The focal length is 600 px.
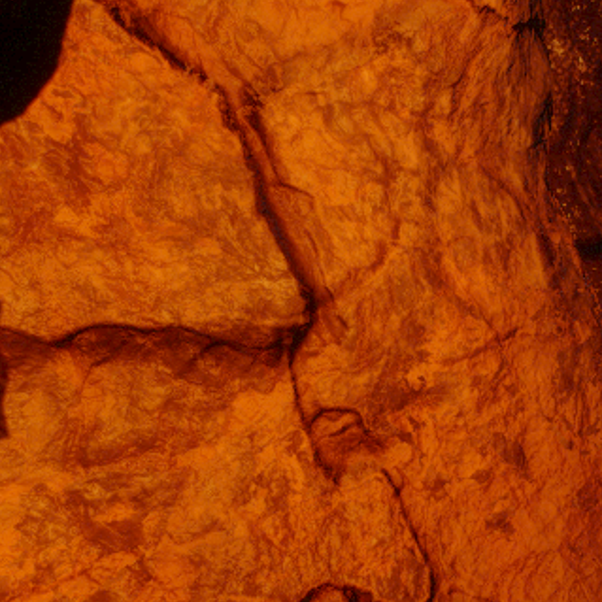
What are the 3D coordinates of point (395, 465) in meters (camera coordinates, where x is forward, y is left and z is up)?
(1.63, -0.27, -0.46)

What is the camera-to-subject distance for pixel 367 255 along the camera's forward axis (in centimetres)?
164

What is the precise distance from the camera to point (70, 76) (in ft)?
5.00

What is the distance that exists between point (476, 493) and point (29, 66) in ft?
5.17

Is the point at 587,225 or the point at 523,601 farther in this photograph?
the point at 587,225

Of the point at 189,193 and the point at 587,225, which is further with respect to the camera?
the point at 587,225

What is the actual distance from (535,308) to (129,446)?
1.26m

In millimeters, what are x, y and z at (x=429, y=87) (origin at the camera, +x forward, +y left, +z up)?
(1687, -364, 587)

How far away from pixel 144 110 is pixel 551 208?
1.35 meters

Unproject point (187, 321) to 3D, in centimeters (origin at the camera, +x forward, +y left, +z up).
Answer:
(150, 26, -5)

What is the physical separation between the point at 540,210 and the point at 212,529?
4.77ft

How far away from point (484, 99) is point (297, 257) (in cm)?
79

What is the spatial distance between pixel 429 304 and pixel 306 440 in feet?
1.67

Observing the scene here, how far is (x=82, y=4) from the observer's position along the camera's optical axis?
1.52m

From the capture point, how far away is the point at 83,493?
1388mm

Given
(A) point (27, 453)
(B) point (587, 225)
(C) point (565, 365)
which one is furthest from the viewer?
(B) point (587, 225)

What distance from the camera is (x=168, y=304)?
4.91 ft

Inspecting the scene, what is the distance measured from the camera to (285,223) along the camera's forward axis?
1.60m

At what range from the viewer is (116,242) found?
1.52m

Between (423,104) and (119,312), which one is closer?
(119,312)

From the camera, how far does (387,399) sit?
1.62 metres

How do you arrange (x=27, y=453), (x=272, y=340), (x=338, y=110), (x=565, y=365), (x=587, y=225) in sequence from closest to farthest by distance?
(x=27, y=453)
(x=272, y=340)
(x=338, y=110)
(x=565, y=365)
(x=587, y=225)

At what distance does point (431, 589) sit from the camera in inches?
63.1
